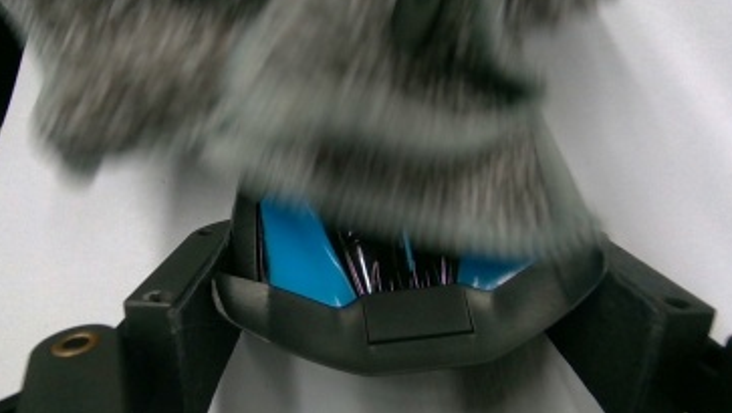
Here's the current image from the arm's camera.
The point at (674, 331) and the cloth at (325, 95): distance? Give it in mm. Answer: 58 millimeters
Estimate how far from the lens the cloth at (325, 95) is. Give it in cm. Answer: 6.7 centimeters
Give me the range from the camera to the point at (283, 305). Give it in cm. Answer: 6.5 centimeters
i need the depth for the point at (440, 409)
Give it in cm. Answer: 9.4 centimeters
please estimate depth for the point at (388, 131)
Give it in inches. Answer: 2.7 inches
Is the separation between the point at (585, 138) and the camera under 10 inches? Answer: yes
